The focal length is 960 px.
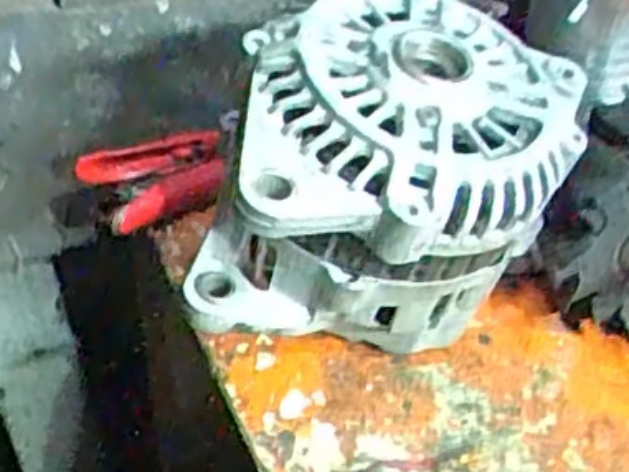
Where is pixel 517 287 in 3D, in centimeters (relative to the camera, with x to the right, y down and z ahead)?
(10.2, 2.6, 48.6)

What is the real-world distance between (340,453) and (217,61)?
0.807ft

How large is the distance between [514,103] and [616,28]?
18.6 centimetres

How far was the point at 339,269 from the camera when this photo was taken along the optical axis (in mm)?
389

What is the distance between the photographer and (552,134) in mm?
392

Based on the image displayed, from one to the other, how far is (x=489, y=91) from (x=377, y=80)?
5.0 cm

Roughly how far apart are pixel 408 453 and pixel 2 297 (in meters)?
0.316

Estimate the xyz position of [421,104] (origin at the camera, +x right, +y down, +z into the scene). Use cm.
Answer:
(4.2, -5.1, 37.8)

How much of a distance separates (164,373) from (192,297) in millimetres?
284

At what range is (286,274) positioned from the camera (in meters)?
0.409

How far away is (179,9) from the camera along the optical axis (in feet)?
1.804

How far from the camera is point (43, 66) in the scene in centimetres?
52.4

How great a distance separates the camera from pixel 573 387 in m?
0.444

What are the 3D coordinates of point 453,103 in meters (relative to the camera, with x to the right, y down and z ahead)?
(0.054, -0.052, 0.382)

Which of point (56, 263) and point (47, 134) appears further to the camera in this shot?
point (56, 263)

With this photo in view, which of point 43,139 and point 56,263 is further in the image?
point 56,263

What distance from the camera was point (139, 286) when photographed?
2.034 feet

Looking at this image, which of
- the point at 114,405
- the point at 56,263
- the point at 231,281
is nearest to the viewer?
the point at 231,281

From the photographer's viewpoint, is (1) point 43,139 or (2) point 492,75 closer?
(2) point 492,75

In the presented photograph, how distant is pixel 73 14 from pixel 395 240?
264 millimetres

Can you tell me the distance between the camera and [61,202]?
561 millimetres

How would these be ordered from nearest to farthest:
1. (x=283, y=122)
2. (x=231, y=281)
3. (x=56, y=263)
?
(x=283, y=122)
(x=231, y=281)
(x=56, y=263)

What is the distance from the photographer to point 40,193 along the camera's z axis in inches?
21.85
